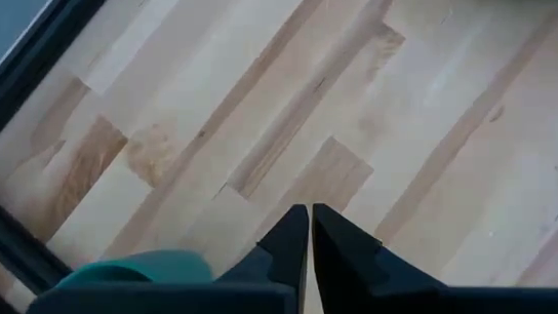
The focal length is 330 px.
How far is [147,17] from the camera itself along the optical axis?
0.300 m

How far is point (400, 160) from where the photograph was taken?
0.268m

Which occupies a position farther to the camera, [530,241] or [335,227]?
[530,241]

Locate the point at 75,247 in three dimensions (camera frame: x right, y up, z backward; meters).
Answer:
(-0.174, -0.077, -0.280)

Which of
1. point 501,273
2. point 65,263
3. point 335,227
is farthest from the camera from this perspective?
point 65,263

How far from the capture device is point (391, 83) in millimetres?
277

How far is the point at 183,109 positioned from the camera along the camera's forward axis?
0.944 ft

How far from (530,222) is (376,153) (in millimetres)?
129

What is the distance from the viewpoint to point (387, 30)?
282mm

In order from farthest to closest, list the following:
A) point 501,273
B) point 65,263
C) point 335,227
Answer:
point 65,263 → point 501,273 → point 335,227

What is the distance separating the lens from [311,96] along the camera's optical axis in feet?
0.920

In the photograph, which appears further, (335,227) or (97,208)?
(97,208)

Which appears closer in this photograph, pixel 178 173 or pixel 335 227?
pixel 335 227

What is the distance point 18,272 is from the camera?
262 millimetres

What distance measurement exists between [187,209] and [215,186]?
0.031 meters

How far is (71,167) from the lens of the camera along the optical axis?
0.289 m

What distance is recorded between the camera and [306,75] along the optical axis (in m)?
0.283

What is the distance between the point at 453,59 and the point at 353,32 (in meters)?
0.086

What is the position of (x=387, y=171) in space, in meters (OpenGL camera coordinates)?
(0.088, -0.012, -0.268)

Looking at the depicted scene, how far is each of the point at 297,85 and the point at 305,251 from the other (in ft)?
0.737

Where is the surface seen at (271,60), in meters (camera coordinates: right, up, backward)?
(-0.007, 0.083, -0.287)

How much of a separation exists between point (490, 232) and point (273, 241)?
249mm

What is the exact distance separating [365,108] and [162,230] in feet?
0.647
